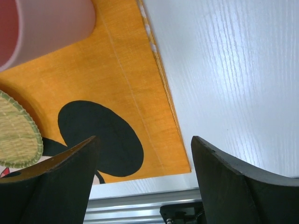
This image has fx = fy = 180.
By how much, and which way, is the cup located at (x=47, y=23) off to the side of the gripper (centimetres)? About 6.7 cm left.
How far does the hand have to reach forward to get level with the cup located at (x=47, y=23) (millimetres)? The cup located at (x=47, y=23): 49 mm.
